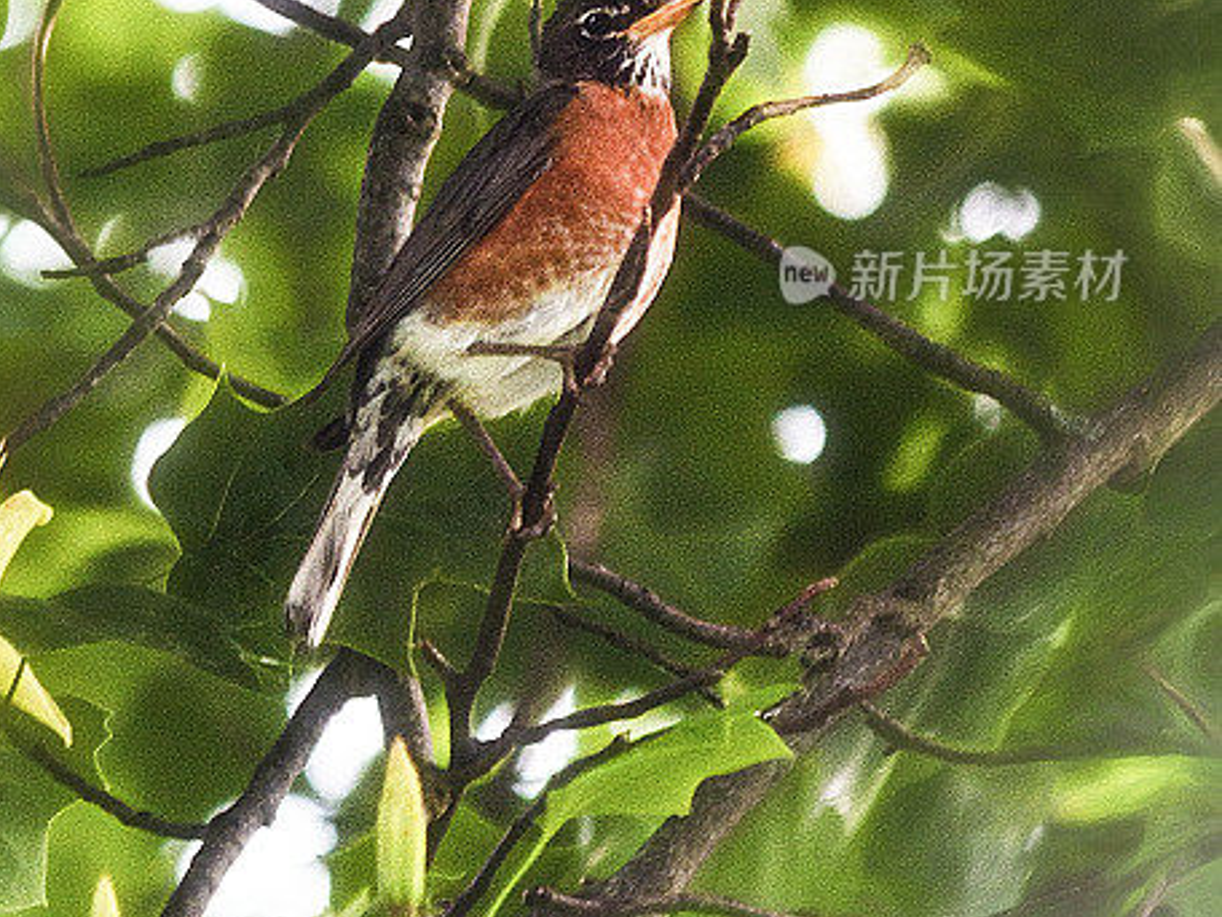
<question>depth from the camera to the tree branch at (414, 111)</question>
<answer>It's 952 millimeters away.</answer>
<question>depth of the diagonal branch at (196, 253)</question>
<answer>It's 955 millimeters away.</answer>
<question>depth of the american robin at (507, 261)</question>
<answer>It's 942 millimeters away.</answer>
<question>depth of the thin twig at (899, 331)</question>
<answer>It's 971 millimeters away.</answer>
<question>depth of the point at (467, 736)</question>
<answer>It's 978 millimeters away.</answer>
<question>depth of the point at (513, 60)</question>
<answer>It's 948 millimeters away.</answer>
